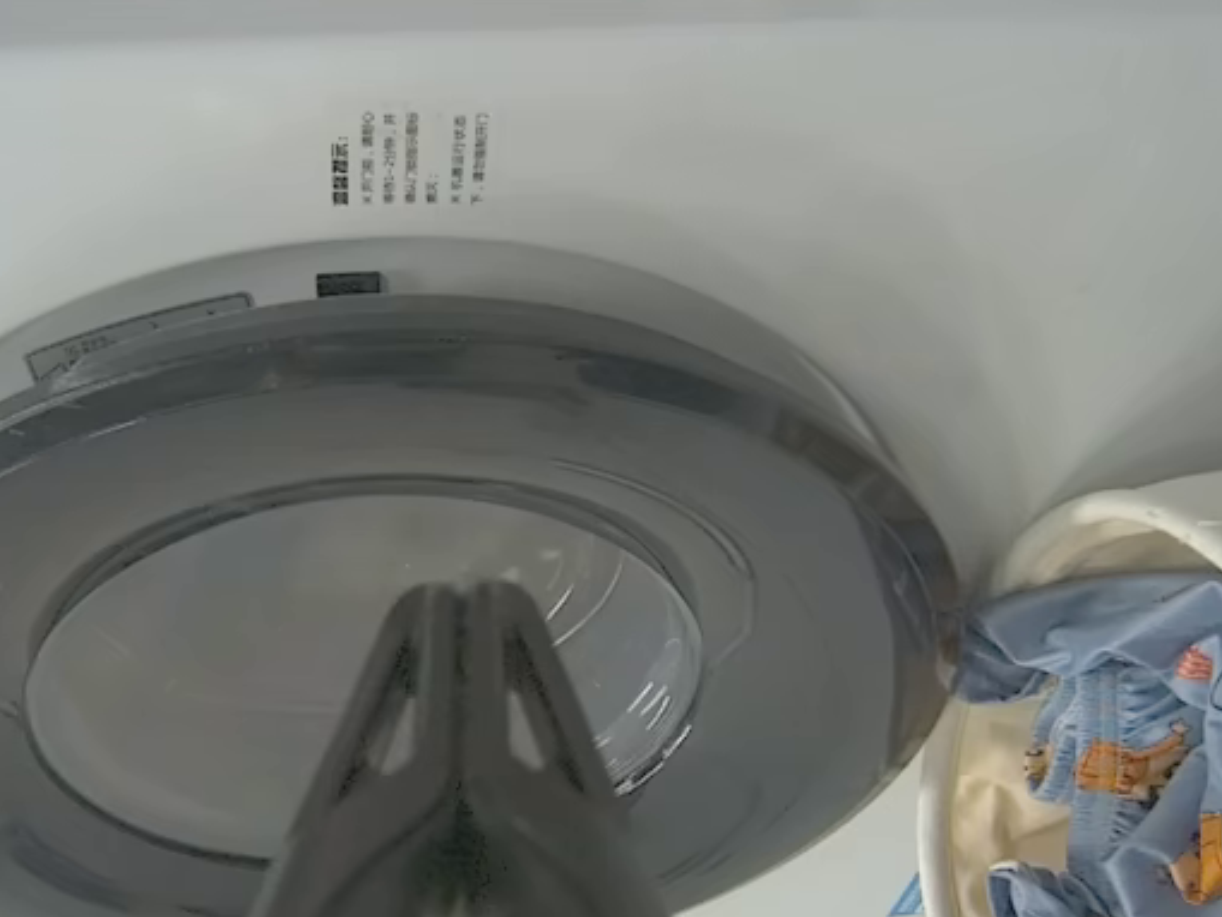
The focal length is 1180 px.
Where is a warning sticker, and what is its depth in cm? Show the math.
Pixel: (414, 157)
Endpoints: (325, 157), (493, 157)
Apparent span = 493 - 325 = 168 px
True span ≈ 5.0 cm
Distance from the camera = focal length × true span / apparent span = 1180 × 5.0 / 168 = 35.1 cm
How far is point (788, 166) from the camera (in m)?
0.370
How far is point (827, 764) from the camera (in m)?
0.552
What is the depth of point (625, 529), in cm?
44.5
